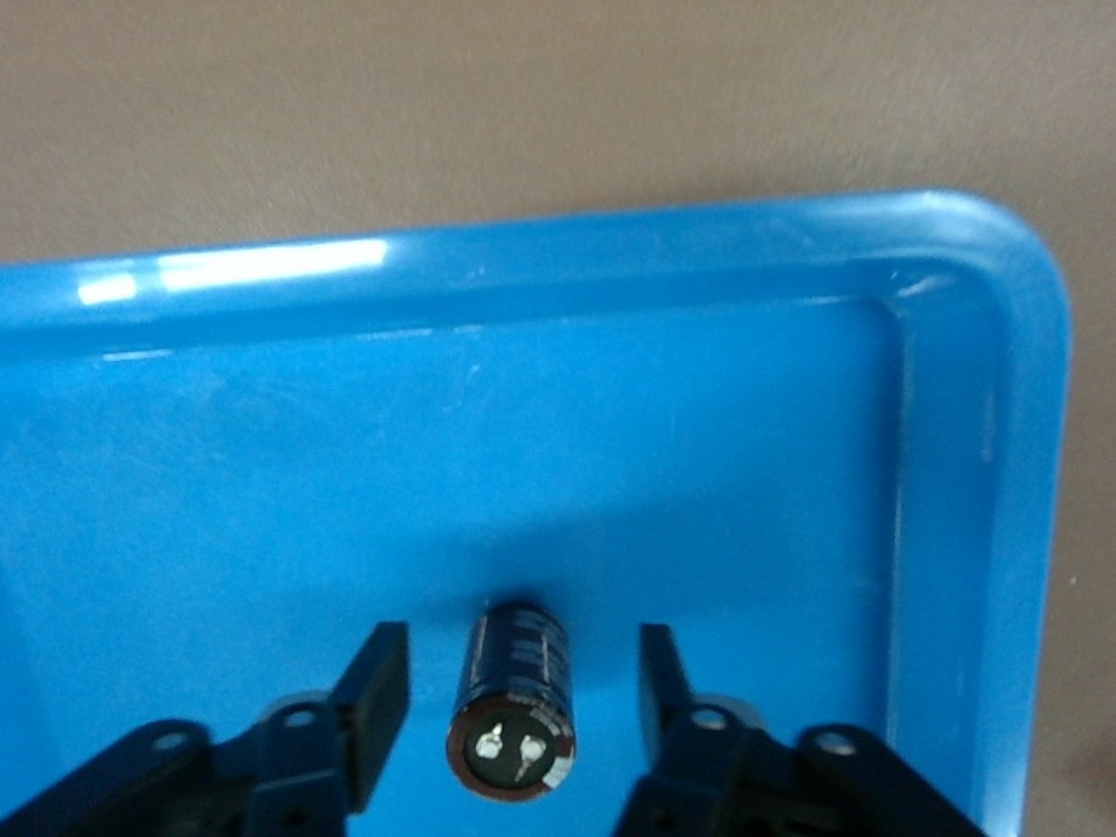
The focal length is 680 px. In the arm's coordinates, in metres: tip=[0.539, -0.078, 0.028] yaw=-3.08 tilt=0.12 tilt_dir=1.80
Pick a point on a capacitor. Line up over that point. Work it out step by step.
Capacitor: at (510, 741)
Where the gripper would land: (521, 681)
Error right in the image ≈ -0.002 m
Error up in the image ≈ -0.008 m
Image right, in the arm's axes = (cos(yaw), sin(yaw)) = (cos(-3.08), sin(-3.08)) = (-0.998, -0.062)
Image up, in the arm's axes = (-sin(yaw), cos(yaw)) = (0.062, -0.998)
Move = error right × image right + error up × image up = -0.002 × (-0.998, -0.062) + (-0.008) × (0.062, -0.998) = (0.002, 0.008) m
Target = tip + move = (0.539, -0.078) + (0.002, 0.008) = (0.541, -0.070) m
Length of the move = √(0.002² + 0.008²) = 0.008 m
Already lined up (within 0.02 m)? 0.008 < 0.02, so yes
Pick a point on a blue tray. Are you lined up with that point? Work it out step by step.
Blue tray: at (761, 428)
Where the gripper would land: (521, 681)
Error right in the image ≈ 0.066 m
Error up in the image ≈ 0.054 m
Image right, in the arm's axes = (cos(yaw), sin(yaw)) = (cos(-3.08), sin(-3.08)) = (-0.998, -0.062)
Image up, in the arm's axes = (-sin(yaw), cos(yaw)) = (0.062, -0.998)
Move = error right × image right + error up × image up = 0.066 × (-0.998, -0.062) + 0.054 × (0.062, -0.998) = (-0.063, -0.058) m
Target = tip + move = (0.539, -0.078) + (-0.063, -0.058) = (0.476, -0.136) m
Length of the move = √((-0.063)² + (-0.058)²) = 0.086 m
Lined up (within 0.02 m)? 0.086 ≥ 0.02, so no
